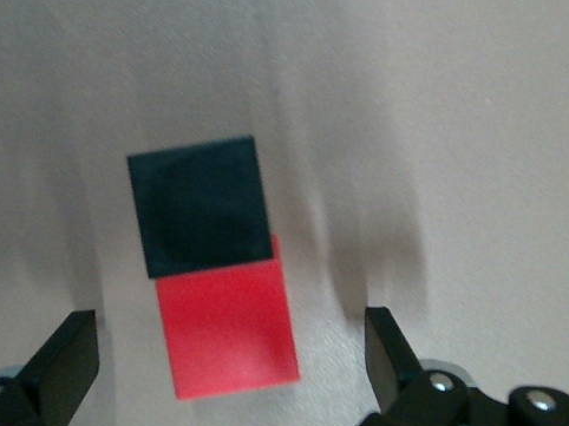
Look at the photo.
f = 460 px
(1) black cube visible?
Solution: yes
